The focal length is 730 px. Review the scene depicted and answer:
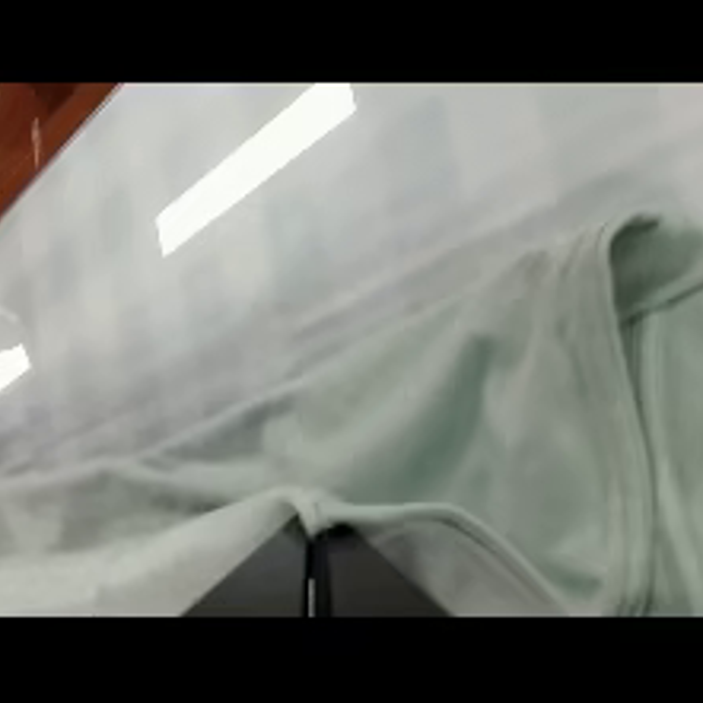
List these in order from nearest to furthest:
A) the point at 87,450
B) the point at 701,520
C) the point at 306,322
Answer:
the point at 701,520, the point at 306,322, the point at 87,450

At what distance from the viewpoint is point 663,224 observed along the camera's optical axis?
26.5cm

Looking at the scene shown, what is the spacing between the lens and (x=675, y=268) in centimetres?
26.5

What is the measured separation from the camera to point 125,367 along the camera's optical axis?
496 millimetres

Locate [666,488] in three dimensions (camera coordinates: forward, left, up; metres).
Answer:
(0.260, -0.109, -0.048)

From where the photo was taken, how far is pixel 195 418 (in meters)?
0.440

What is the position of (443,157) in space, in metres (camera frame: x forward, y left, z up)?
(0.327, -0.040, 0.085)

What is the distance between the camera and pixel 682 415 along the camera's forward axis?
261 mm

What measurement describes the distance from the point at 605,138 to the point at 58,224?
0.428 metres

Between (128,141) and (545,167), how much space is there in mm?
310

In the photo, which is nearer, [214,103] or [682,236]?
[682,236]

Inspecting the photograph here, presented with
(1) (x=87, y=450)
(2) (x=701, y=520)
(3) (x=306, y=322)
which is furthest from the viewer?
(1) (x=87, y=450)

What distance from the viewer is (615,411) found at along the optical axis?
0.271 meters

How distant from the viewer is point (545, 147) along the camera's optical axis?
295 mm

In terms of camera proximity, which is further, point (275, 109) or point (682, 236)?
point (275, 109)

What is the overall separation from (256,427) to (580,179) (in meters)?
0.209

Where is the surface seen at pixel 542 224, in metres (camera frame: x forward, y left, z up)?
(0.296, -0.075, 0.050)

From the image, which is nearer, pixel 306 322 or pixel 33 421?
pixel 306 322

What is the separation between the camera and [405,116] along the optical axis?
342 millimetres

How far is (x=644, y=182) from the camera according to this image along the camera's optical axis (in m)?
0.271

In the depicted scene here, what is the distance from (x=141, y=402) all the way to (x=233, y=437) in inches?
4.07

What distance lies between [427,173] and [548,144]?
0.057 metres

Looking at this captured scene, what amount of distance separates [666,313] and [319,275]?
16.9cm
